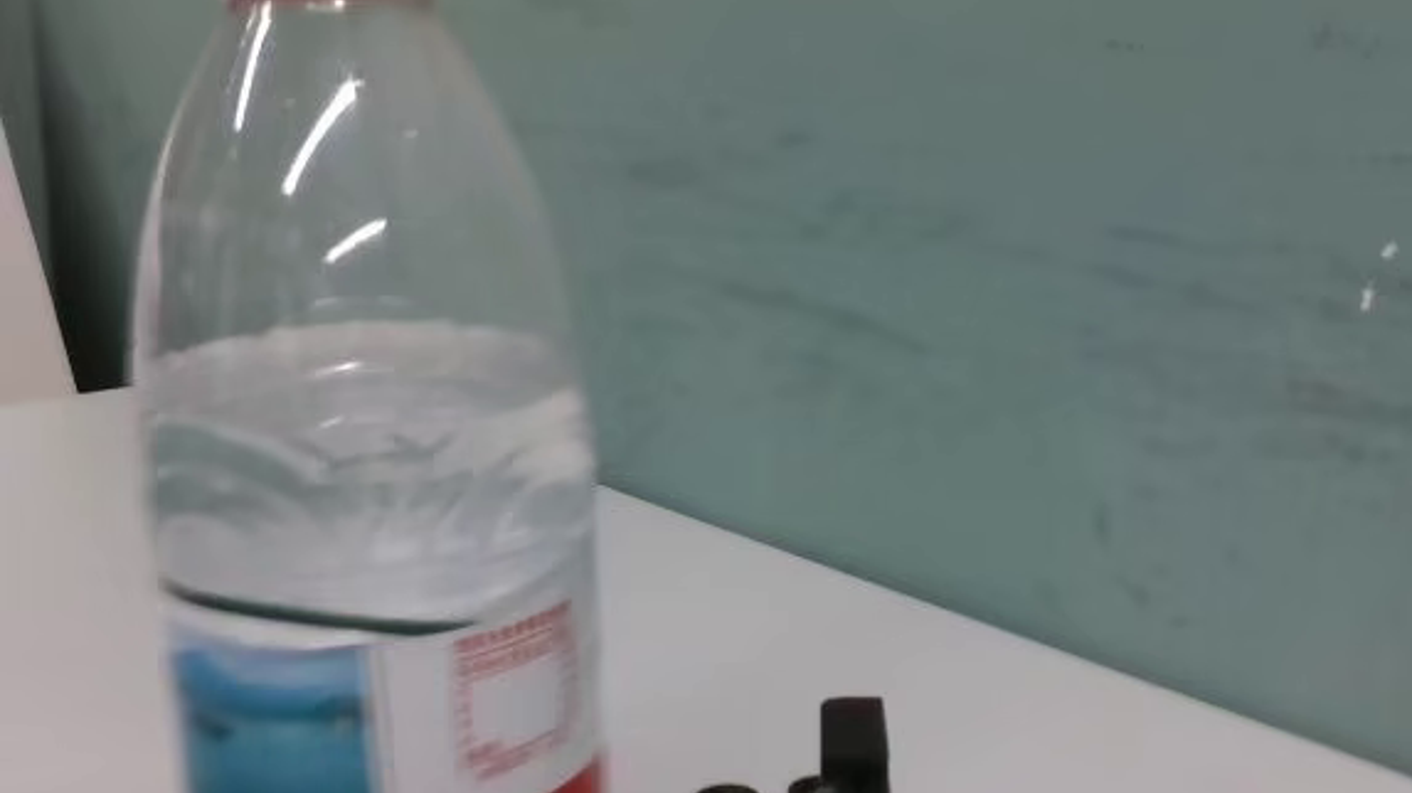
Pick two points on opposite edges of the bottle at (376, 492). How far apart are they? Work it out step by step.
Actual size ~ 6.2 cm
Endpoints: (145, 501), (596, 485)
Size in the image = sqrt((596 - 145)**2 + (501 - 485)**2) = 451 px
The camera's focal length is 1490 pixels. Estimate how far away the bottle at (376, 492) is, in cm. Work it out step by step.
Depth = focal length * actual size / size in the image = 1490 * 6.2 / 451 = 20.5 cm
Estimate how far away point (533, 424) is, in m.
0.210
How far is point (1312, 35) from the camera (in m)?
0.396
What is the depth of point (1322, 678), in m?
0.435
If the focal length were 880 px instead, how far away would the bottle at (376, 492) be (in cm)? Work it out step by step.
Depth = focal length * actual size / size in the image = 880 * 6.2 / 451 = 12.1 cm
